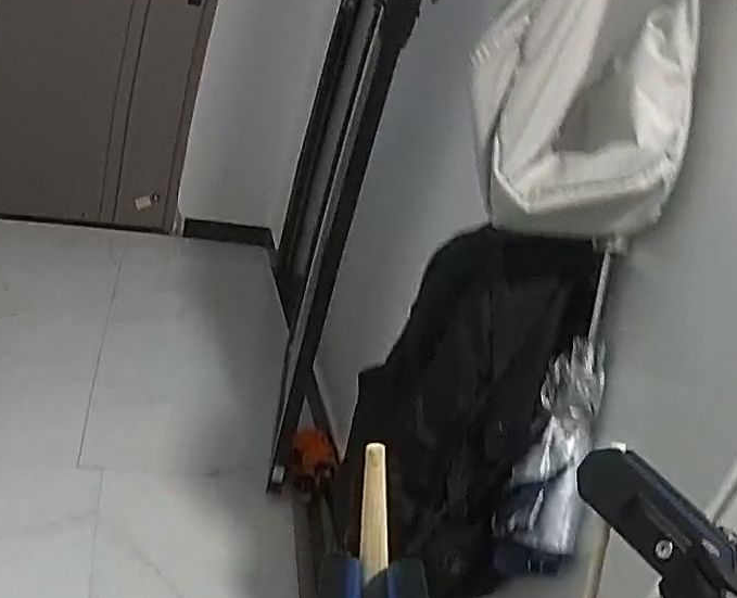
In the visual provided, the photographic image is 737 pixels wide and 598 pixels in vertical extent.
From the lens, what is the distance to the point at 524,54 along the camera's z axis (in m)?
0.531

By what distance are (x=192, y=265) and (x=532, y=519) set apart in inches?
76.17

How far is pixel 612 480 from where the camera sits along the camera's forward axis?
0.185 m

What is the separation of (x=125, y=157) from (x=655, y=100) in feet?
7.326

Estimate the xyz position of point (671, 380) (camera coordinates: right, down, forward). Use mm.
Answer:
(262, 63, 535)

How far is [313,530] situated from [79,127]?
1825 mm

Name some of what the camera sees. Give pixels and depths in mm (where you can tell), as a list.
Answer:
- white bag (584, 98): 574 mm
- pale wooden chopstick (372, 499)

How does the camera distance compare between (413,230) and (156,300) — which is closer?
(413,230)

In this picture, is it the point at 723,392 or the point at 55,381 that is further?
the point at 55,381

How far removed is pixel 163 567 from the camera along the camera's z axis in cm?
104.9

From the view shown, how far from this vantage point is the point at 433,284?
0.737 meters

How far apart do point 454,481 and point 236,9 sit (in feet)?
6.946

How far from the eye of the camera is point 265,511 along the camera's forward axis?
4.126ft

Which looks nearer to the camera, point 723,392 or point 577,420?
point 723,392

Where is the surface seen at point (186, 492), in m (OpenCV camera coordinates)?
(-0.361, 0.373, 1.245)

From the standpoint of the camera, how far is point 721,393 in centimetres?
47.8

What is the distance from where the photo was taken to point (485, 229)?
67.8 cm

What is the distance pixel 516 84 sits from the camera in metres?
0.532
